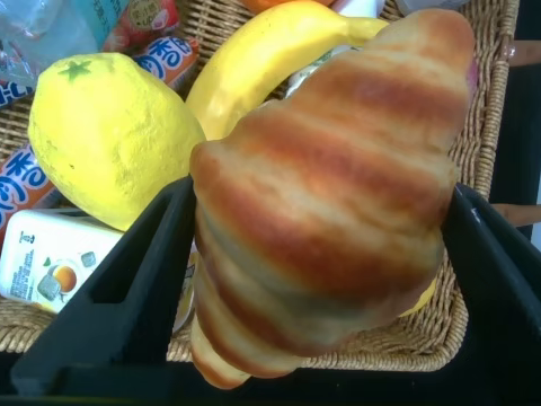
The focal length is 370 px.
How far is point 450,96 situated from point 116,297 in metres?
0.096

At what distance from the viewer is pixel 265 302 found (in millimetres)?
94

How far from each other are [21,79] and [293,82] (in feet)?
0.439

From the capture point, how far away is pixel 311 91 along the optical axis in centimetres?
9.6

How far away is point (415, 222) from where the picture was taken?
92 millimetres

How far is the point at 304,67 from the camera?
0.208m

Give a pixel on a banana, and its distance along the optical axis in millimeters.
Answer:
[268, 51], 195 millimeters

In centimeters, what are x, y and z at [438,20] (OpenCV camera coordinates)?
(4.5, -4.9, 9.5)

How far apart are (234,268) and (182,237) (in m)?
0.018

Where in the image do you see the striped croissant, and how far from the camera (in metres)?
(325, 214), 0.085 metres

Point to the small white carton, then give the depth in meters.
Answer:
(44, 262), 0.163 meters

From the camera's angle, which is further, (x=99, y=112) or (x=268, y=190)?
(x=99, y=112)

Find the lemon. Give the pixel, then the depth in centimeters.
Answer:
(112,134), 12.8 centimeters

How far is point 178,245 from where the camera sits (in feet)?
0.327

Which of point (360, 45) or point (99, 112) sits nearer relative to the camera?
point (99, 112)

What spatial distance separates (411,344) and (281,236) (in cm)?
18.4

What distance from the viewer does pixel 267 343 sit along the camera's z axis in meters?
0.099

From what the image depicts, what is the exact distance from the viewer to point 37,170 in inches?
7.06

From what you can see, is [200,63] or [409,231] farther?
[200,63]

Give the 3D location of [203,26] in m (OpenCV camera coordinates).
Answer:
(-0.042, -0.110, 0.232)

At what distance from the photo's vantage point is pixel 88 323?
0.072 meters
